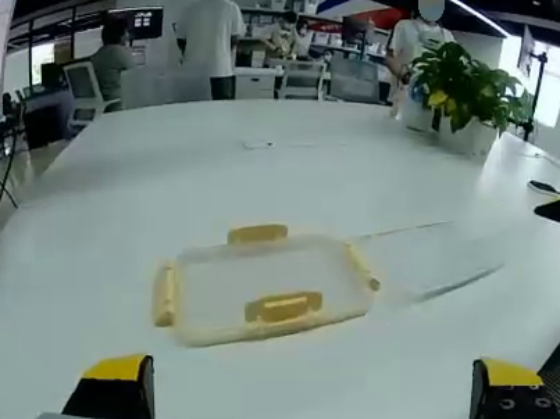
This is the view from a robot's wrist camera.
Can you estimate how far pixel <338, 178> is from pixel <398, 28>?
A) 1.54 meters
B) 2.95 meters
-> A)
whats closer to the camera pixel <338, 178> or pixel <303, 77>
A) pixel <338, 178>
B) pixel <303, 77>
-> A)
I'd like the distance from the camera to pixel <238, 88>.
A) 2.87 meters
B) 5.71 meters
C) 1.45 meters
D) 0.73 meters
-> A)
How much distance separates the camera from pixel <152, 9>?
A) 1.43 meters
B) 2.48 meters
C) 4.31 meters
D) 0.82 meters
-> B)
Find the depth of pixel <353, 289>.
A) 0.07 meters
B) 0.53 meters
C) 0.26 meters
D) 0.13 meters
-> C)
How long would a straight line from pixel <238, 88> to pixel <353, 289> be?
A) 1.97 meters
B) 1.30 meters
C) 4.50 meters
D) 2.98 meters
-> D)
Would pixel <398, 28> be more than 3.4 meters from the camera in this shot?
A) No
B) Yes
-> A)
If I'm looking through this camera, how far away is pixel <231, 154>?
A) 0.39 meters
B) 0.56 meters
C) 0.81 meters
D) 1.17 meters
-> B)
